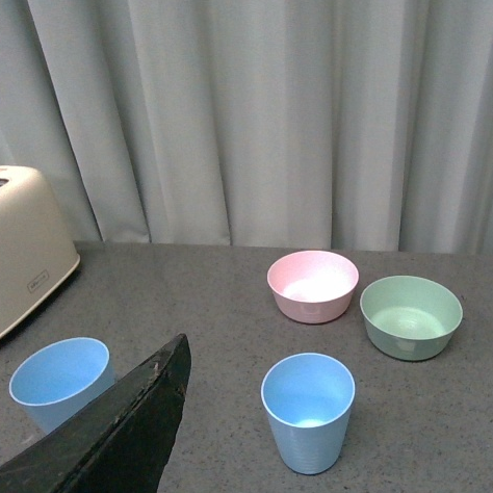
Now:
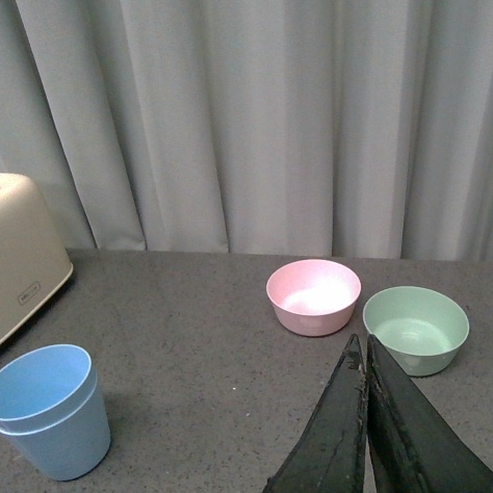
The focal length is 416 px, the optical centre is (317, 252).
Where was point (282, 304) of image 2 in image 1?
[282, 292]
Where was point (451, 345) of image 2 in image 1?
[445, 331]
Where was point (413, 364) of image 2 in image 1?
[408, 349]
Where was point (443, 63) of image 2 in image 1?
[439, 60]
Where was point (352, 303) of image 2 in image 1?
[349, 291]
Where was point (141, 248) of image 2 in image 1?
[146, 240]
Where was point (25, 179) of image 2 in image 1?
[35, 172]
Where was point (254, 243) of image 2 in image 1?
[255, 236]
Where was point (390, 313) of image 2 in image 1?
[387, 302]
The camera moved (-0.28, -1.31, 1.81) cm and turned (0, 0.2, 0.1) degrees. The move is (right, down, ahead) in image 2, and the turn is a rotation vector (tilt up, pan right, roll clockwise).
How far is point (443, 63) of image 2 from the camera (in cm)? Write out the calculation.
Match in image 1: (439, 60)
Lens distortion: small
With the camera's turn undone = (439, 60) rotated by (0, -0.2, -0.1) degrees = (437, 60)
Disparity in x = 437 - 443 = -6 px, too small to triangulate
Estimated depth ≈ 55.4 cm
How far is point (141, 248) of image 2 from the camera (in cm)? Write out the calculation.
Match in image 1: (146, 240)
Lens distortion: small
With the camera's turn undone = (146, 240) rotated by (0, -0.2, -0.1) degrees = (144, 240)
Disparity in y = 240 - 248 = -8 px, too small to triangulate
Estimated depth ≈ 70.9 cm
